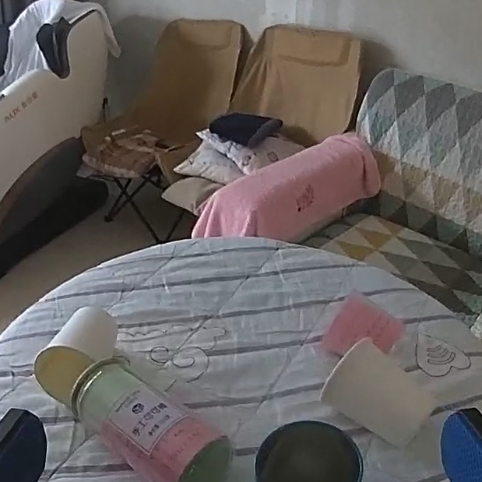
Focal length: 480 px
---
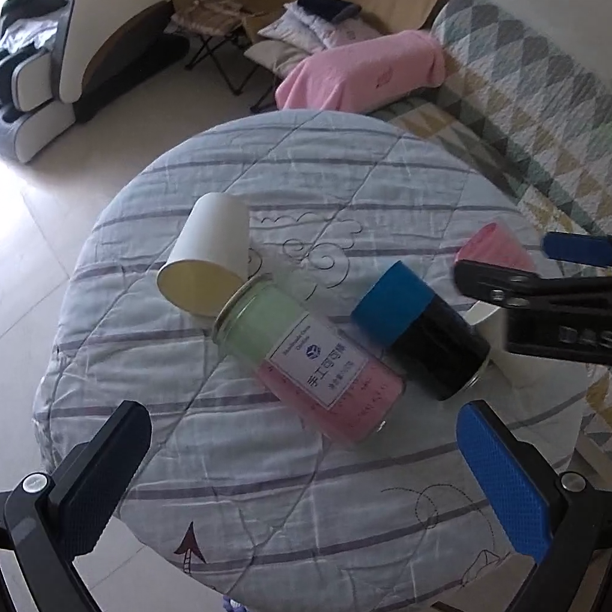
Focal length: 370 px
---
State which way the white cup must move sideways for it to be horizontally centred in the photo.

right

